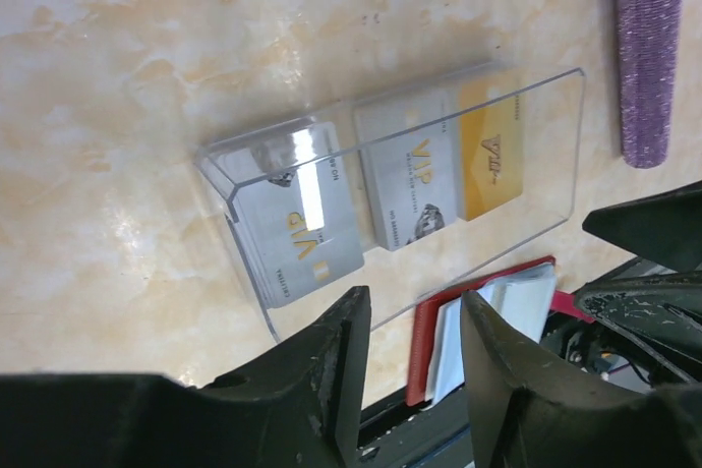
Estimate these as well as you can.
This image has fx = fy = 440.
Reading the image from its top edge downward, does the red wallet seen at 427,307 come after the gold card seen at 492,152? yes
If the robot turned its wrist camera as little as possible so that the gold card seen at 492,152 ended up dead centre, would it turn left or right? right
